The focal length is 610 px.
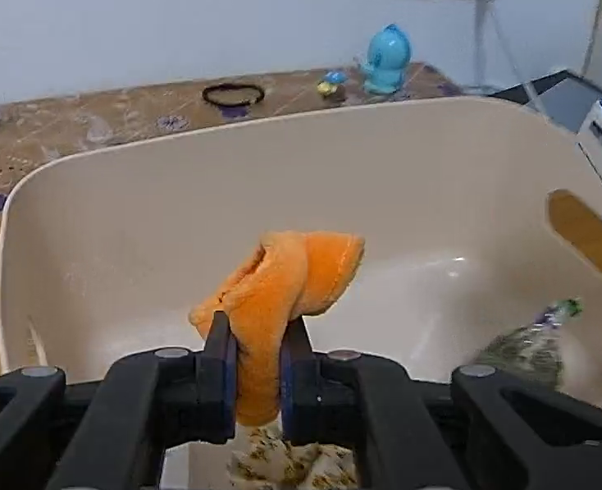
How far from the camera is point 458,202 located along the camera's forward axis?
386 millimetres

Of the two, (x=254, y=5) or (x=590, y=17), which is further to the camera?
(x=590, y=17)

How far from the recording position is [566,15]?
0.782 meters

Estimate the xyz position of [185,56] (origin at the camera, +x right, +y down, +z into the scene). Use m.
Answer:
(-0.120, -0.196, 0.608)

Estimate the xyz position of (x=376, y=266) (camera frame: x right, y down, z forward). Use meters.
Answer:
(0.049, 0.014, 0.389)

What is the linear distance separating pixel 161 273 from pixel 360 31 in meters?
0.457

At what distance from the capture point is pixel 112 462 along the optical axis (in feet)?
0.227

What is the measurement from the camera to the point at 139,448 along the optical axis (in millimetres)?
74

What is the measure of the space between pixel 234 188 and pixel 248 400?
0.638ft

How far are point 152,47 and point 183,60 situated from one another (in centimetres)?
3.8

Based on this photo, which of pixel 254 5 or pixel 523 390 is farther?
pixel 254 5

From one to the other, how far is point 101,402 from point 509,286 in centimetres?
33.7

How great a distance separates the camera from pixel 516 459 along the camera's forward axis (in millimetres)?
72

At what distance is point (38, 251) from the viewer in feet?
0.856

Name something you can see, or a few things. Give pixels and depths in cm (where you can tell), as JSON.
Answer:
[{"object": "black hair tie", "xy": [234, 95]}, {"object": "patterned cloth", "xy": [292, 464]}, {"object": "orange plush toy", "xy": [284, 292], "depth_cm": 13.3}, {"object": "beige plastic basket", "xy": [423, 153], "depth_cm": 35.7}, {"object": "small clear packet", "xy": [530, 341]}]

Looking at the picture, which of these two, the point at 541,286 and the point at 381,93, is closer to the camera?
the point at 541,286

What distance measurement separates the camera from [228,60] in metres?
0.630

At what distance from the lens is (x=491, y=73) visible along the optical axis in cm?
78.9
